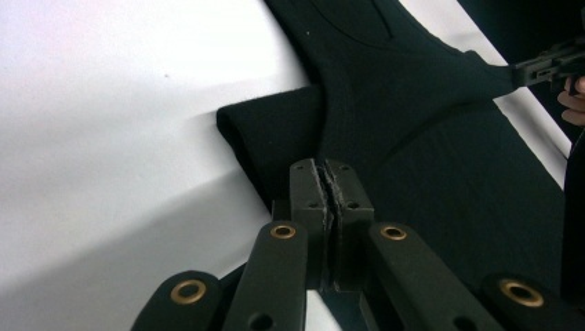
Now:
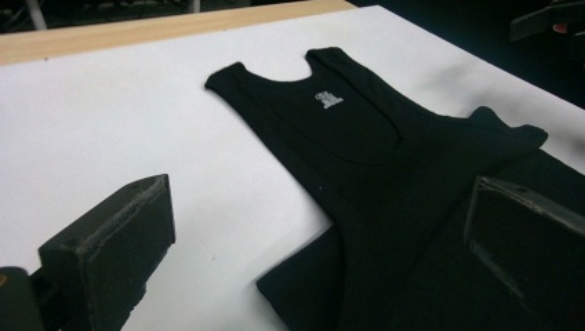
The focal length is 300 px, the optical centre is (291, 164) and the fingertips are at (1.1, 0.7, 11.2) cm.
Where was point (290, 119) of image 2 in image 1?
out of view
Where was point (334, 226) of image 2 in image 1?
[312, 84]
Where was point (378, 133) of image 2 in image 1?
[372, 22]
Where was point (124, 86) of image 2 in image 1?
out of view
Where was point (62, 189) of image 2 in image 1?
out of view
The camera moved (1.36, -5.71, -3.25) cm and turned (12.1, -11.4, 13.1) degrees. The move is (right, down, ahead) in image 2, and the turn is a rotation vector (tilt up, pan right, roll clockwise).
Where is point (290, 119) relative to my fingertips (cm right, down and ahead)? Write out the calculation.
Match in image 1: out of view, so can't triangulate
Depth ≈ 28.6 cm
Right of the camera = (x - centre x) · depth / focal length = (290 - 291) · 28.6 / 300 = -0.1 cm
Down from the camera = (y - centre y) · depth / focal length = (119 - 164) · 28.6 / 300 = -4.3 cm
From the fingertips = (right, down, depth) - fingertips = (-0.1, -4.3, 28.6) - (1.1, 0.7, 11.2) = (-1.2, -5.0, 17.4) cm
Would closing now pinch that exact spot? no
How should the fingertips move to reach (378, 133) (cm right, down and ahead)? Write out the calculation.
Match in image 1: (372, 22)
Lens distortion: small
With the camera's turn undone = (372, 22) rotated by (-12.1, 11.4, -13.1) degrees = (403, 66)
Parallax in y = 66 - 133 = -67 px
Pixels from centre = 66 - 164 = -98 px
Depth = (focal length · move down - pixels from centre · move ahead) / parallax = (300 · (-5.71) - (-98) · (-3.25)) / (-67) = (-1713 - 318.5) / (-67) = -2031.5 / (-67) = 30.3 cm
Right of the camera = (x - centre x) · depth / focal length = (378 - 291) · 30.3 / 300 = 8.8 cm
Down from the camera = (y - centre y) · depth / focal length = (133 - 164) · 30.3 / 300 = -3.1 cm
From the fingertips = (right, down, depth) - fingertips = (8.8, -3.1, 30.3) - (1.1, 0.7, 11.2) = (7.7, -3.8, 19.1) cm
Would closing now pinch that exact spot? no
